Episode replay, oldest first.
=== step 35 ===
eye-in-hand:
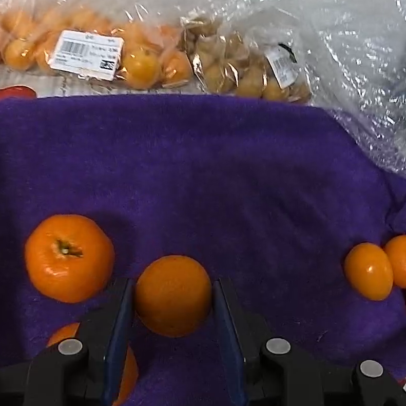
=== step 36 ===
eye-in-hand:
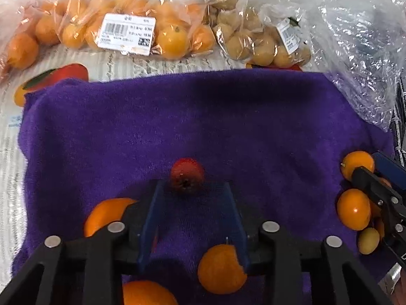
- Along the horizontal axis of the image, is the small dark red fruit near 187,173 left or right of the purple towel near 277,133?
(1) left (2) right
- 1
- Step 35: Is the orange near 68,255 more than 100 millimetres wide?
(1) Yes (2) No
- 2
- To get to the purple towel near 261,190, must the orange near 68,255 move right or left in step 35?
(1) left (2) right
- 2
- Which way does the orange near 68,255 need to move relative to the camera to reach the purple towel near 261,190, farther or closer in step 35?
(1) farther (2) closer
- 1
